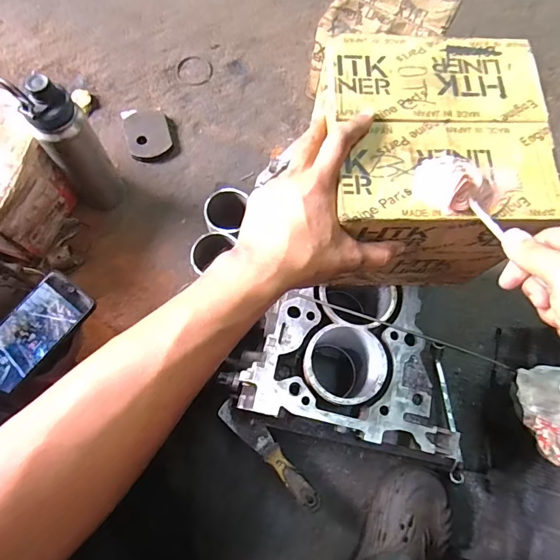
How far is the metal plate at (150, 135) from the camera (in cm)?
83.5
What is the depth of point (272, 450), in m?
0.601
